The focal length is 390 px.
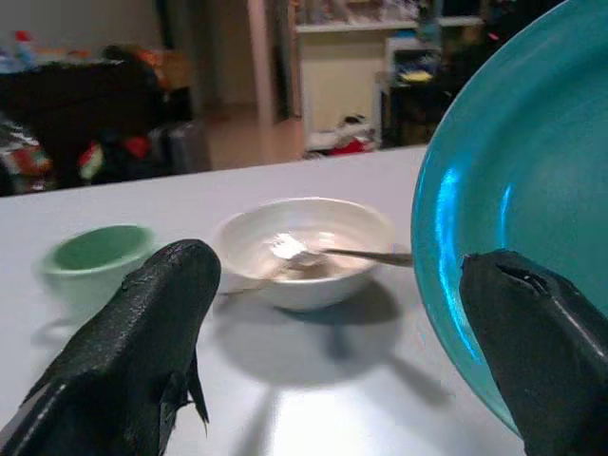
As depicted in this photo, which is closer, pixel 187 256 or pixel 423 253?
pixel 187 256

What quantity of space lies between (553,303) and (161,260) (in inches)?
2.99

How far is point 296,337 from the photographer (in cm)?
32.4

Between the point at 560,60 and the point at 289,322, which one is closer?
the point at 560,60

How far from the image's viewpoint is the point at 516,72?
168mm

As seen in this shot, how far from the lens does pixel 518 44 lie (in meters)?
0.165

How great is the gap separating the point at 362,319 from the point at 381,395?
7.6 centimetres

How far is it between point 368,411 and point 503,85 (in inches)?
8.38

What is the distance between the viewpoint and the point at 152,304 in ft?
0.225

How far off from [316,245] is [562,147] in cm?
25.8

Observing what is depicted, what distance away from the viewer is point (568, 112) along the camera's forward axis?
16.4cm

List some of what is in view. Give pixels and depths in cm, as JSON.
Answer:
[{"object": "green cup", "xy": [90, 256], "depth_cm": 33.5}, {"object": "metal utensil", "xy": [319, 253], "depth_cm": 37.2}]

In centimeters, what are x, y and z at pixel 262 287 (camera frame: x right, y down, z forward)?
(-3.4, 4.4, 29.4)

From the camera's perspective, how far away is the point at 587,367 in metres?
0.062

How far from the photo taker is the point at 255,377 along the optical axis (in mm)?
287

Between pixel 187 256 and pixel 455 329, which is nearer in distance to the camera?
pixel 187 256

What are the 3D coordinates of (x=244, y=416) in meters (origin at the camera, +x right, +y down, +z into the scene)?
(-0.042, 0.126, 0.259)

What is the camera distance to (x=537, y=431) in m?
0.074
